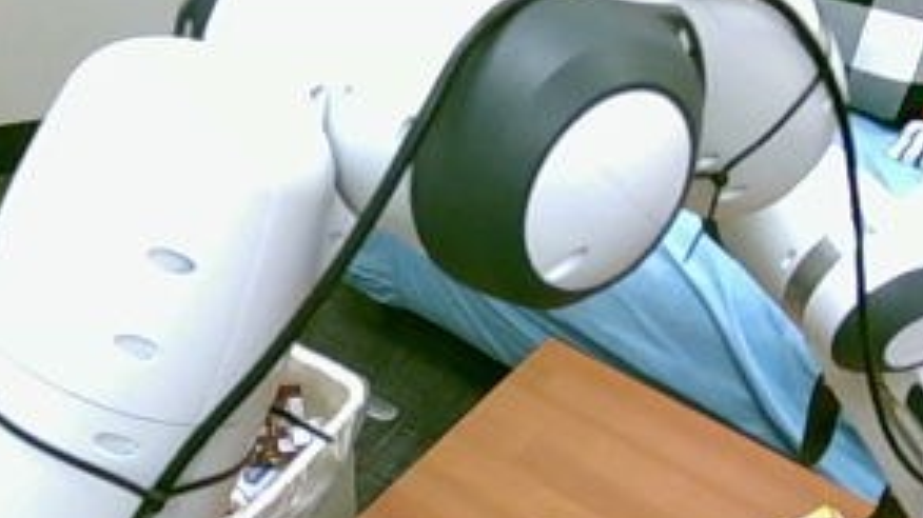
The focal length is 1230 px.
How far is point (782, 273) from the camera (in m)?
0.759
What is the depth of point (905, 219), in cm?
72.8
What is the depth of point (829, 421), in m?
0.976
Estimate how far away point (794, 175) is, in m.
0.551
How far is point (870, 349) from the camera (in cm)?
72.8
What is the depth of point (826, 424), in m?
0.978
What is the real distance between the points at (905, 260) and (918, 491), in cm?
20.8
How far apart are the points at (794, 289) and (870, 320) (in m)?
0.054
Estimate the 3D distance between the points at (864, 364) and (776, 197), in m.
0.218
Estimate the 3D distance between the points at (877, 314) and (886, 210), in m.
0.071
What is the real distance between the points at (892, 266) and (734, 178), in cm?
21.7
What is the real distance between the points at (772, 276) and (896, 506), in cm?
23.6
